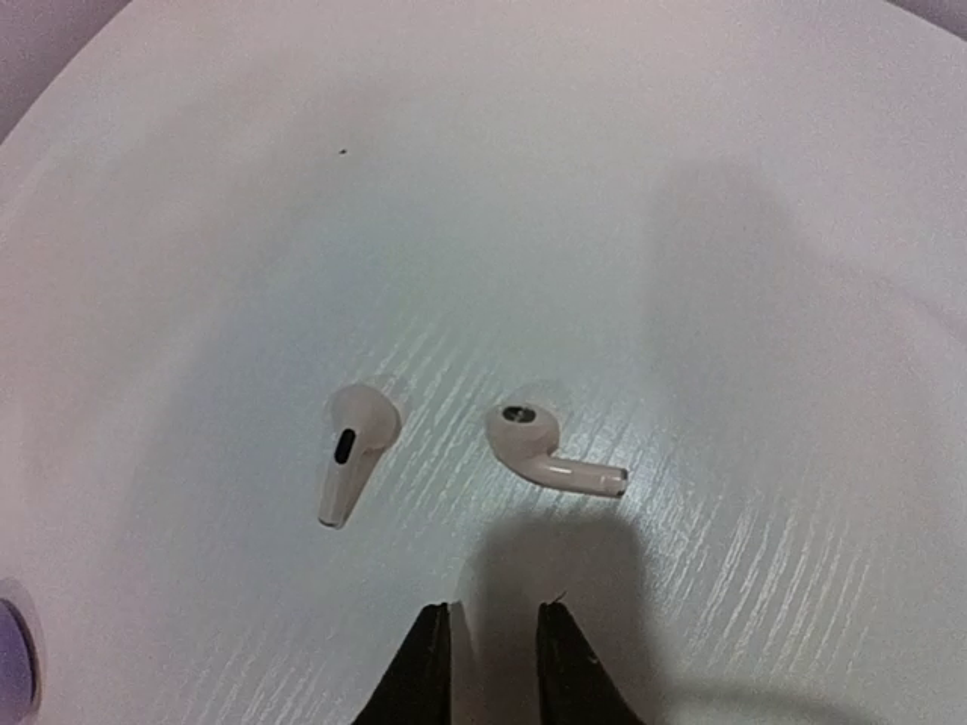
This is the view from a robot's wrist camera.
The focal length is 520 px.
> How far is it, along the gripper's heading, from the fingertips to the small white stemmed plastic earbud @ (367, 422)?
3.3 centimetres
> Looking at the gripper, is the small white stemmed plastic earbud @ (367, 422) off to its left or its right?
Left
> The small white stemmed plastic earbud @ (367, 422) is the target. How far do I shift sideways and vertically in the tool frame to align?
2.7 centimetres left, then 2.8 centimetres up
